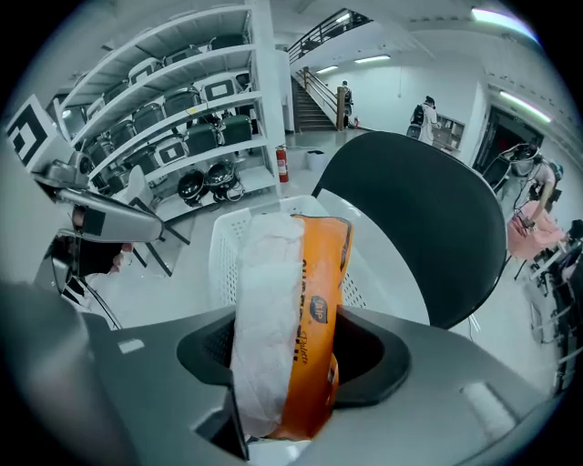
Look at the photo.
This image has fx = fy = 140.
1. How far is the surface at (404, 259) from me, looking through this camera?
0.202m
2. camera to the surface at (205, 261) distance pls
1.004m
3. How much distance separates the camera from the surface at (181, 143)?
0.915m
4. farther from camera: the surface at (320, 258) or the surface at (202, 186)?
the surface at (202, 186)
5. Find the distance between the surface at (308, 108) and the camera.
3.114m
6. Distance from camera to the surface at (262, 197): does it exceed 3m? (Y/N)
N
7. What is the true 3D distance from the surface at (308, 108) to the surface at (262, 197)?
3.720m
